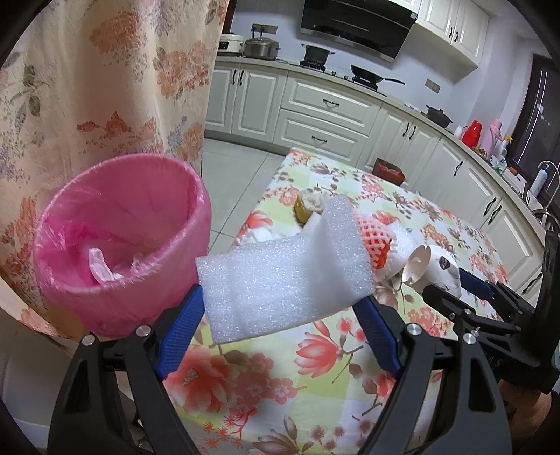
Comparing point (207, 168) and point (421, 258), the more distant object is point (207, 168).
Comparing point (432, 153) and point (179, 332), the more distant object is point (432, 153).
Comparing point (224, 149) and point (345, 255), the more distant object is point (224, 149).
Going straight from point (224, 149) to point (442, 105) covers 226 cm.
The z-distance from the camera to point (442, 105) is 146 cm.
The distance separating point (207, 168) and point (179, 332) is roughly 156 cm.
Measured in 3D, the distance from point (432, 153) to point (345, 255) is 193 cm.
